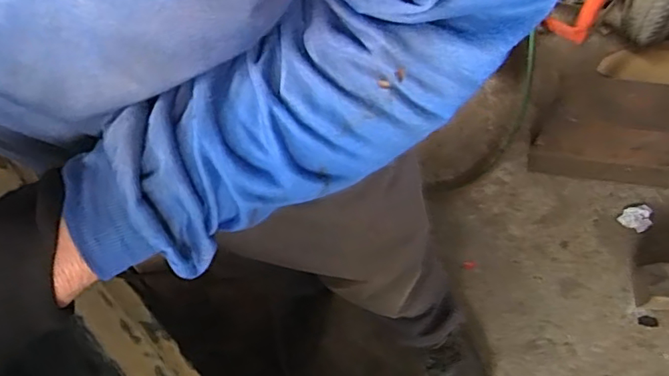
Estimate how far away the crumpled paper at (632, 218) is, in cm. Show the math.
Opposite edges: (615, 218), (652, 218)
Physical size: about 8.8 cm
Size in pixels = 652 - 615 = 37 px
Focal length: about 530 px
Distance = focal length * physical size / size in pixels = 530 * 8.8 / 37 = 126.1 cm
